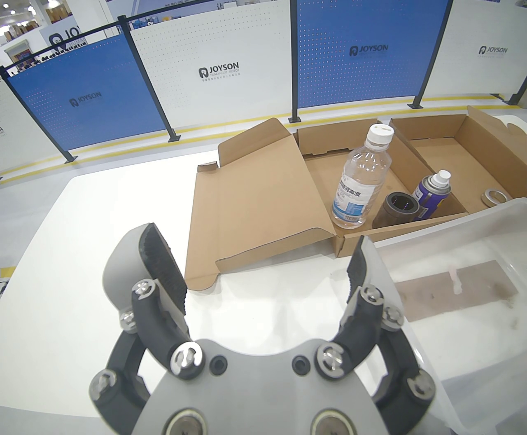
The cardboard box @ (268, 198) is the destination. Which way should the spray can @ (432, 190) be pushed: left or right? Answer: left
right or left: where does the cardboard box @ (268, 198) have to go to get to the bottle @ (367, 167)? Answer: right
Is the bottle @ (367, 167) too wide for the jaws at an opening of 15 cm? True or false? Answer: false
